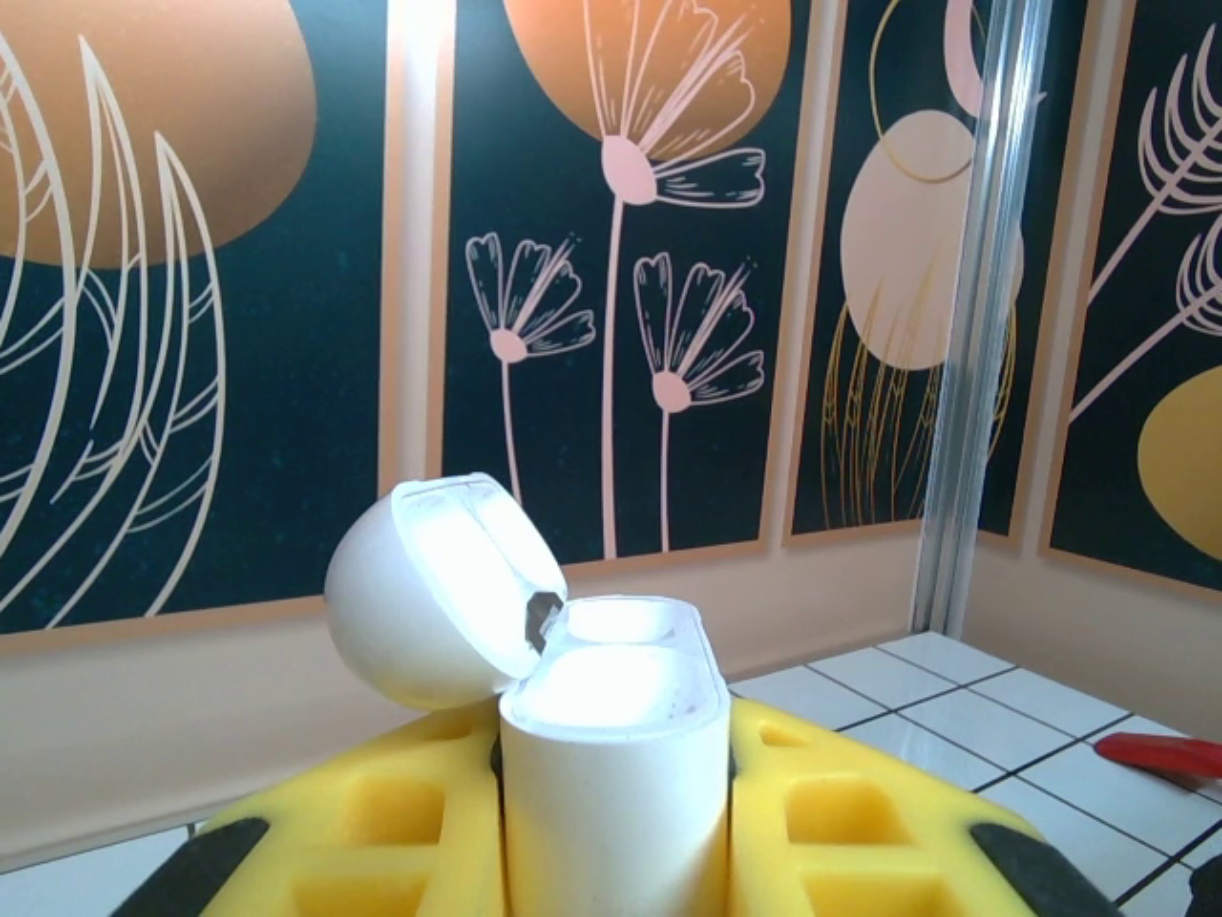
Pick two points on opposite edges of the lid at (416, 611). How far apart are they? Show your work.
Real size ≈ 2.6 cm
Endpoints: (345, 661), (535, 530)
Size in the image = sqrt((535 - 345)^2 + (661 - 530)^2) = 231 px
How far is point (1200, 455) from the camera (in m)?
0.651
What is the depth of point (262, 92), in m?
0.419
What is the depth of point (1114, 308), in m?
0.702
